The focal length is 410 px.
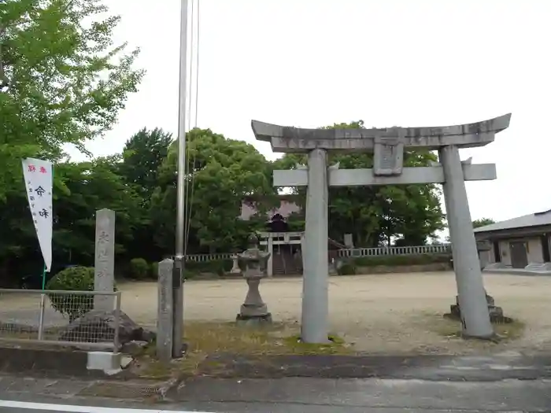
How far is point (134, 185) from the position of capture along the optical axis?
28719 millimetres

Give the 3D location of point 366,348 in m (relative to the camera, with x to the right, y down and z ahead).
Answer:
(1.49, 2.33, 6.81)

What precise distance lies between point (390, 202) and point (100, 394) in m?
25.1

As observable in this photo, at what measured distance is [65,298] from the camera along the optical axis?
630 centimetres

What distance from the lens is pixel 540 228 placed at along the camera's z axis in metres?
25.4

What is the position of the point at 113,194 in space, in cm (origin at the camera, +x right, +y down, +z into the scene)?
(-904, -66, 2319)

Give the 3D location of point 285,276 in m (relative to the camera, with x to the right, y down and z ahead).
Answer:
(0.69, 4.89, 28.94)

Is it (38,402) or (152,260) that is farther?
(152,260)

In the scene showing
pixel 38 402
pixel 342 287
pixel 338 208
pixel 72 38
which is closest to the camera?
pixel 38 402

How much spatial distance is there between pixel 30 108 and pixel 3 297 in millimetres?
3330

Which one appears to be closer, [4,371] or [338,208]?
[4,371]

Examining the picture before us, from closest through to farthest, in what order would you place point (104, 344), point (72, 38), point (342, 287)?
point (104, 344) → point (72, 38) → point (342, 287)

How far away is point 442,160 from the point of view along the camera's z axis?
7.81 metres

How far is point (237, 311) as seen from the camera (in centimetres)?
1169

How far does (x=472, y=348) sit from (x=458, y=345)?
0.76 ft

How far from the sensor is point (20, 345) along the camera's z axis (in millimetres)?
5941

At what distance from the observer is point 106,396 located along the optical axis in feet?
15.7

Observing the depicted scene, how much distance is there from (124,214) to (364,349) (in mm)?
20231

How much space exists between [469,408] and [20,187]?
33.8 feet

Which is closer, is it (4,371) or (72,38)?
(4,371)

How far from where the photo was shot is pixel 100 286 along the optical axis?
284 inches

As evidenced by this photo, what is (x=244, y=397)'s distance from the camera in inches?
184

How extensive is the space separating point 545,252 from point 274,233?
57.4ft
